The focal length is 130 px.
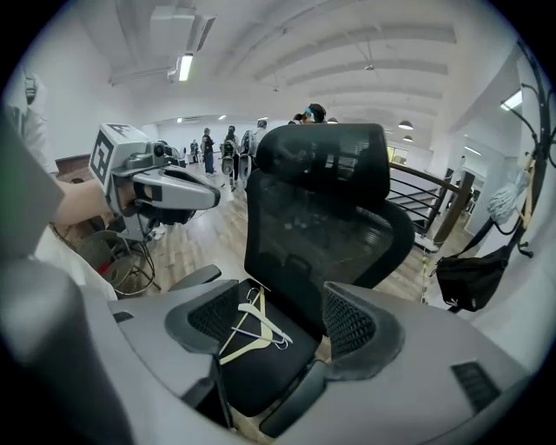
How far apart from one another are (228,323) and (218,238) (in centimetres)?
178.4

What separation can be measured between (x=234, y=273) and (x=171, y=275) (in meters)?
0.733

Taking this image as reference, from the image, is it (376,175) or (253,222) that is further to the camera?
(253,222)

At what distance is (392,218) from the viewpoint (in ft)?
0.748

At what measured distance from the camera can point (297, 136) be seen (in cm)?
29.5

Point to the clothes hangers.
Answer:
[252,326]

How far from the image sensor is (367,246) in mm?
272

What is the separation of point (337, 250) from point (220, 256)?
4.632ft

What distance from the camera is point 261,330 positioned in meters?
0.459

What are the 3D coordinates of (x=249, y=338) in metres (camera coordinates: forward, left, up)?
(0.428, 0.126, -0.509)

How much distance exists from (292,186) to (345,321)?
34.8 centimetres

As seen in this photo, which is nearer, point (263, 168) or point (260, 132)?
point (263, 168)

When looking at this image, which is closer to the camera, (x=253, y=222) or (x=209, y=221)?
(x=253, y=222)

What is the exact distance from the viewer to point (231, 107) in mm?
3369

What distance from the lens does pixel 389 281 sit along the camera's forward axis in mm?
1016

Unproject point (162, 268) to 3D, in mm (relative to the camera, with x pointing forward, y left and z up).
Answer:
(1184, 1382, -603)

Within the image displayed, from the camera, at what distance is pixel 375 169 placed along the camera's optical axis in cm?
20.0

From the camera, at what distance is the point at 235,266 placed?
1.306m
